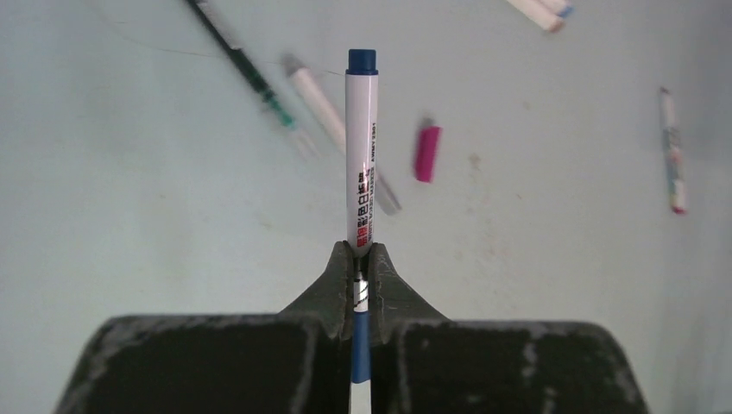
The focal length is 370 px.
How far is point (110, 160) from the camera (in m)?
0.21
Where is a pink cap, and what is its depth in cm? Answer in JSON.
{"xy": [431, 133], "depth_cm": 27.2}
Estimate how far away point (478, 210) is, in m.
0.30
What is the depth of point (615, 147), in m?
0.36
